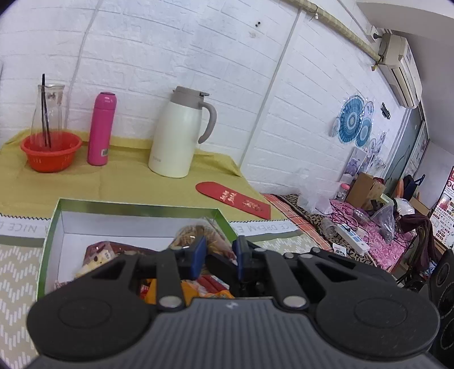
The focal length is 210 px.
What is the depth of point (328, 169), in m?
1.214
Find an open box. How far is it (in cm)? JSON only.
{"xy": [136, 211], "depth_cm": 30.8}
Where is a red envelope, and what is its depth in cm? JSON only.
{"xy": [233, 198], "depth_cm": 60.9}
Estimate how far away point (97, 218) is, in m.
0.279
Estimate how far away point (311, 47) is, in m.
0.724
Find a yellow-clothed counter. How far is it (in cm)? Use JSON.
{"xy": [119, 176], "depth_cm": 49.8}
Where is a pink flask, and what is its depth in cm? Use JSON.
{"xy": [101, 129], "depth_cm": 46.0}
